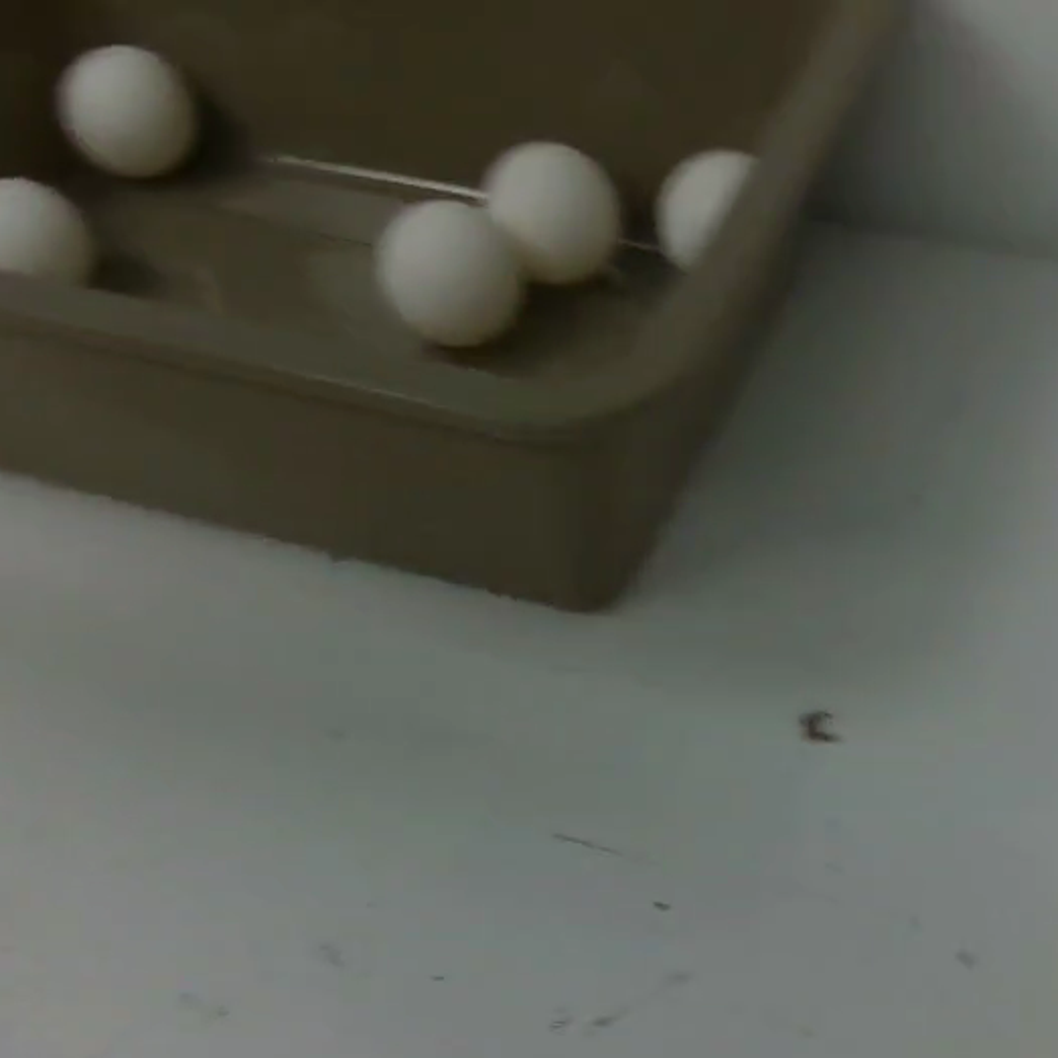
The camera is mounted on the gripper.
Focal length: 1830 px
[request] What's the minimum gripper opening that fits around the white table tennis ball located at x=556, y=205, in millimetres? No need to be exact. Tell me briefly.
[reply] Just about 34 millimetres.
